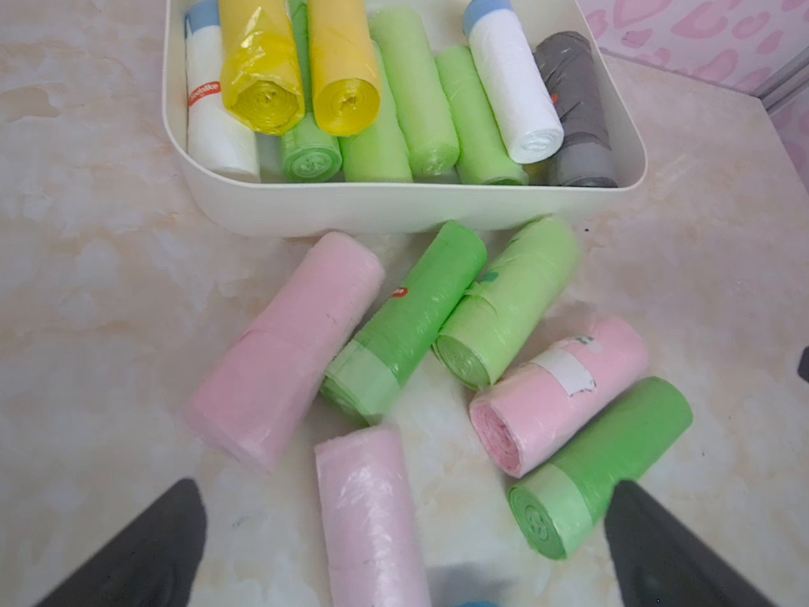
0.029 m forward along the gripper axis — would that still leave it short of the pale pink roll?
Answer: yes
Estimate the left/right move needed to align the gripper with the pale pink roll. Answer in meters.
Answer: left 0.014 m
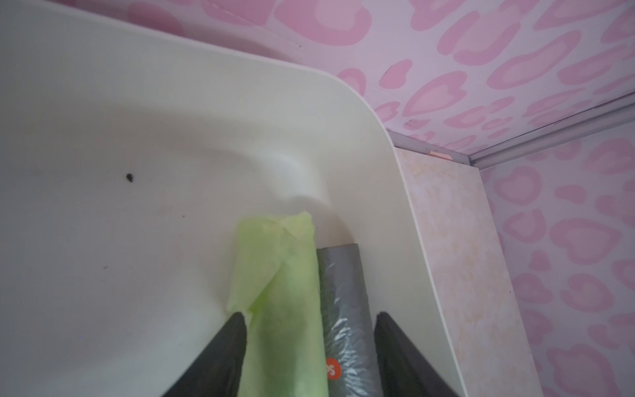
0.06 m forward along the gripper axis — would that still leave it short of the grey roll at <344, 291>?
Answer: no
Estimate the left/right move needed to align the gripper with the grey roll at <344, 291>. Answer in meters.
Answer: right 0.021 m
